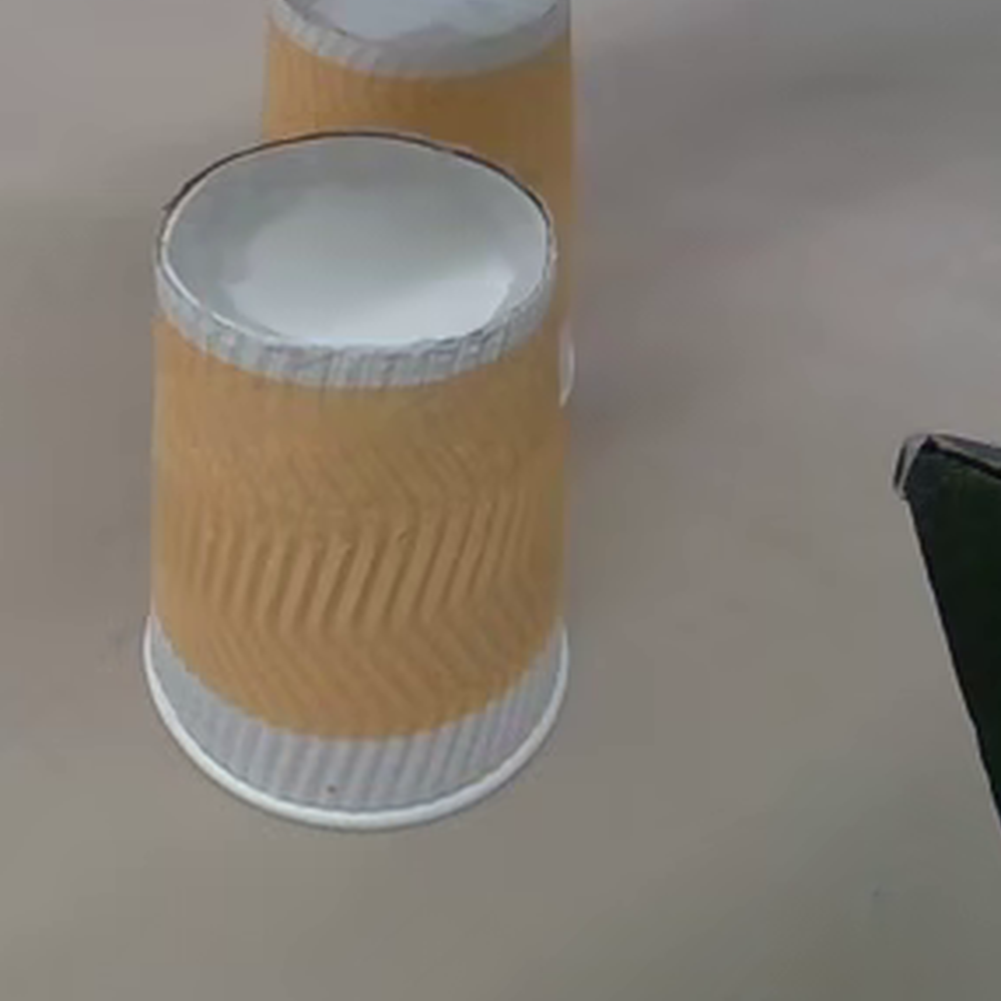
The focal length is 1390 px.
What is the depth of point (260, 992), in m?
0.187
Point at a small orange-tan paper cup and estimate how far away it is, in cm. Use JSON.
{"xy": [362, 428], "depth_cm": 16.9}
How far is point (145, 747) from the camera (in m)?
0.218
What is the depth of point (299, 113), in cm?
23.2
